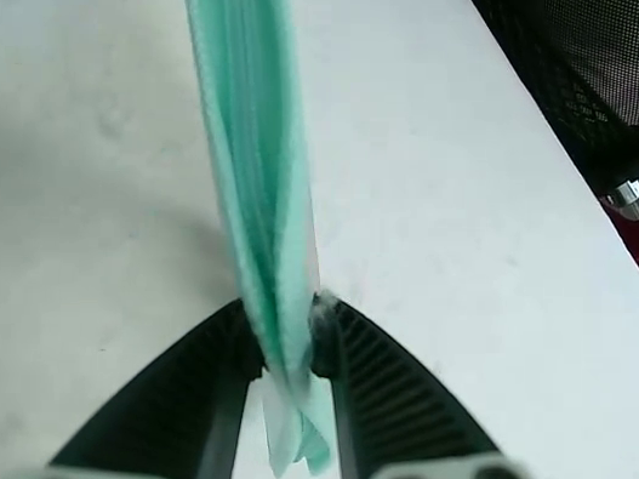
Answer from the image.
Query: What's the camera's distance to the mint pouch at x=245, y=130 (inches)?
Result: 4.8 in
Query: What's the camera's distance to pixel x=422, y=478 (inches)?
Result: 3.0 in
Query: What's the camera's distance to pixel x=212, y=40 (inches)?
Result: 4.7 in
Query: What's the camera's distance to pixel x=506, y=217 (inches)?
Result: 14.0 in
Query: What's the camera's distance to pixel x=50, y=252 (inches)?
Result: 9.6 in
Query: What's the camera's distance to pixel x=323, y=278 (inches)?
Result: 11.6 in
